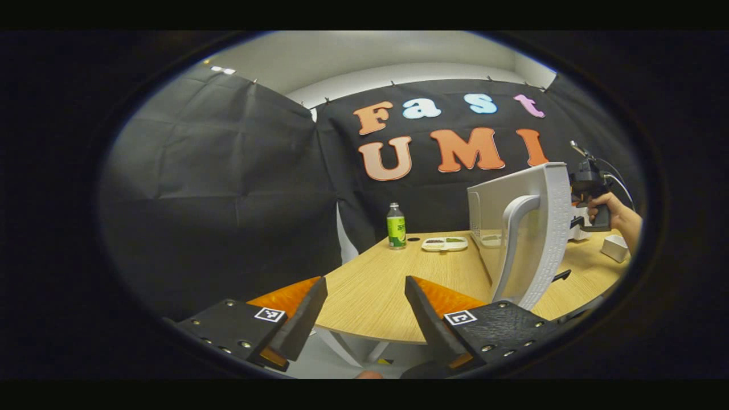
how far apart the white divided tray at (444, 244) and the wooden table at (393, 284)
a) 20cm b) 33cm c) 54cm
b) 33cm
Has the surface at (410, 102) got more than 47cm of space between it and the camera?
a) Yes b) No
a) Yes
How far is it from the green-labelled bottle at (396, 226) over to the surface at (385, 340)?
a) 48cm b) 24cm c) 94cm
a) 48cm
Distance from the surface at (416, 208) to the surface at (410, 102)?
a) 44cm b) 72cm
b) 72cm
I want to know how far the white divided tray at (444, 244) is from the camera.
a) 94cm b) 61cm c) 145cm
b) 61cm
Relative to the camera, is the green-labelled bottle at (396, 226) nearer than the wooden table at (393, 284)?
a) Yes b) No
b) No
